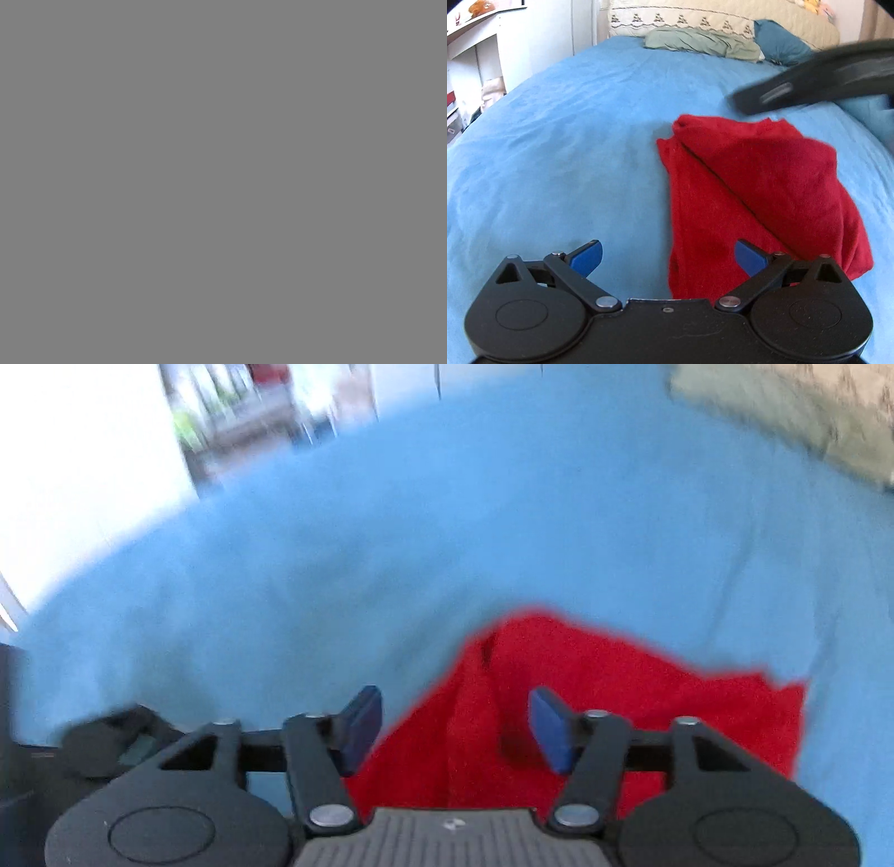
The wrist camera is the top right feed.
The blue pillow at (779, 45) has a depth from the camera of 943 millimetres.
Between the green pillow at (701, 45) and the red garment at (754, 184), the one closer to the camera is the red garment.
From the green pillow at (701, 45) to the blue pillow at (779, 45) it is 604 millimetres.
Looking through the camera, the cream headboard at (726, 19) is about 974 millimetres away.
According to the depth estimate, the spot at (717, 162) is 197 millimetres from the camera.
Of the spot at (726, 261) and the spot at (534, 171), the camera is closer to the spot at (726, 261).
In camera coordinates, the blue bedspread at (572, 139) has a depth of 241 millimetres.
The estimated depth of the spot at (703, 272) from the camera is 145 millimetres.
